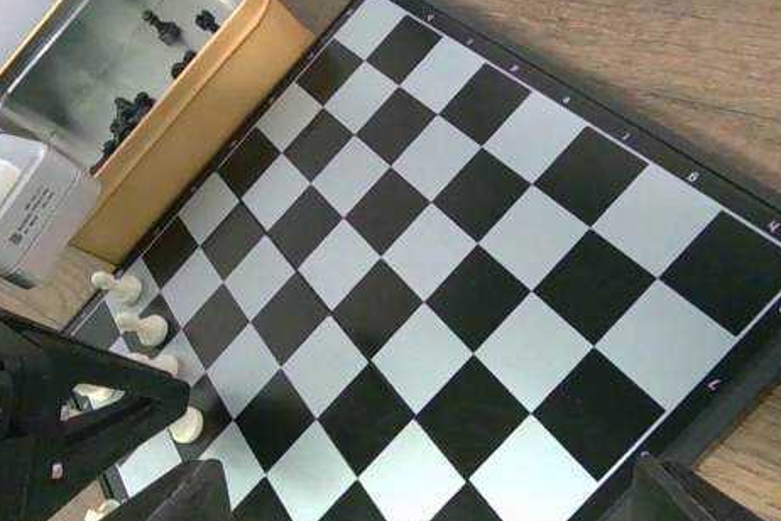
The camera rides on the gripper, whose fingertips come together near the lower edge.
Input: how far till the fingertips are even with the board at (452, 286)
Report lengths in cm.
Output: around 16.1 centimeters
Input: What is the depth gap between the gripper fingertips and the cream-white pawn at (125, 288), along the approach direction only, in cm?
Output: around 23.3 centimeters
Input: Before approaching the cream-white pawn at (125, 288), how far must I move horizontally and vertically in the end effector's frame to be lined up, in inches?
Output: left by 6.2 inches, then down by 3.4 inches
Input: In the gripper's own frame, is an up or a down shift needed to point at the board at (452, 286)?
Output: down
